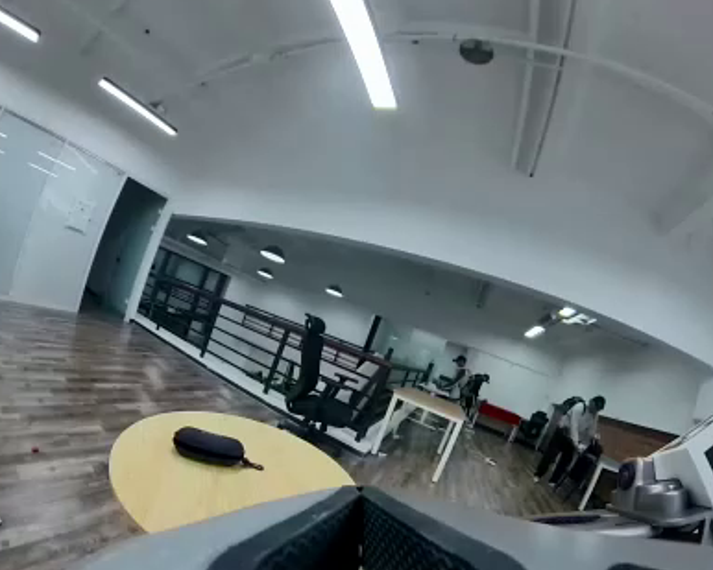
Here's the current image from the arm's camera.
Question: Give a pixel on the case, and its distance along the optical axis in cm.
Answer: 209,445, 50 cm

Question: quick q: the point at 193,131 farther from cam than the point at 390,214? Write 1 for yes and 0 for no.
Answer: 1

